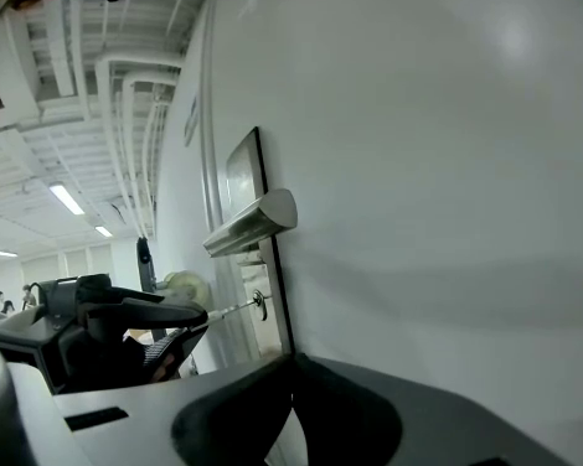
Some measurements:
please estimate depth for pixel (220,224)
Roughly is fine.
34 centimeters
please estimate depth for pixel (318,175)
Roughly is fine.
15 centimeters
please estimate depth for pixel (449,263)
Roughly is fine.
8 centimeters
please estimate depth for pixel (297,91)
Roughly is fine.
16 centimeters
